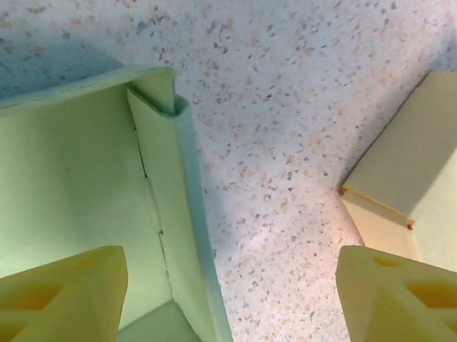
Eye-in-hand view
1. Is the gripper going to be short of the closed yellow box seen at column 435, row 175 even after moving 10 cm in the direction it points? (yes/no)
no
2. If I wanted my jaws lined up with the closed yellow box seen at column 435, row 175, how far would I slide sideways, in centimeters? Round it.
right: 10 cm
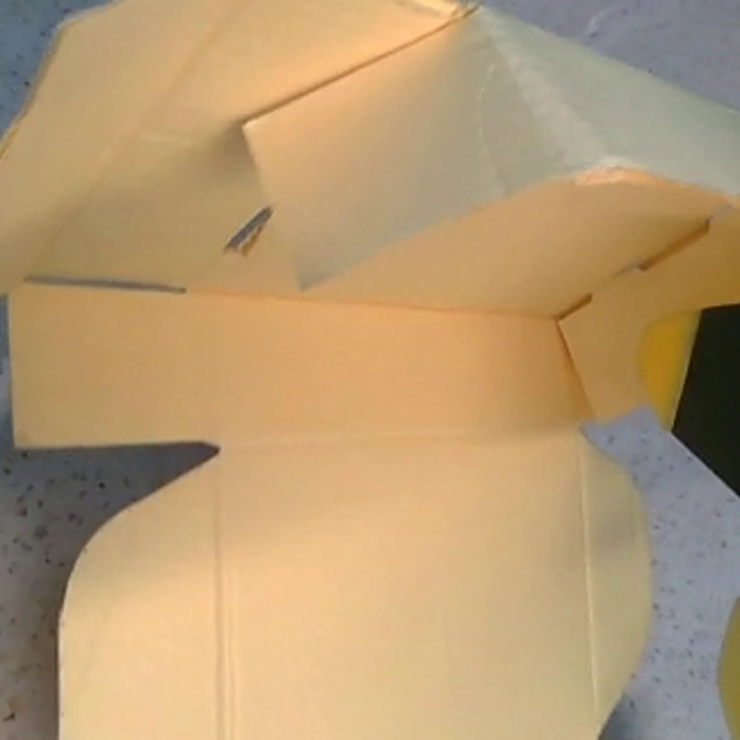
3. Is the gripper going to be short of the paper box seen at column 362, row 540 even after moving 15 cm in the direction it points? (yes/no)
no
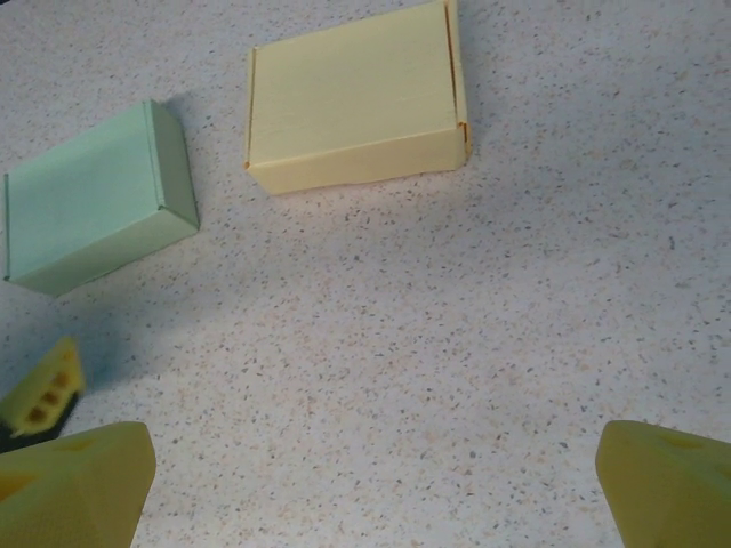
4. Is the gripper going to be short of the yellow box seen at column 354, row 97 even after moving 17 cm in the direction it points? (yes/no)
yes
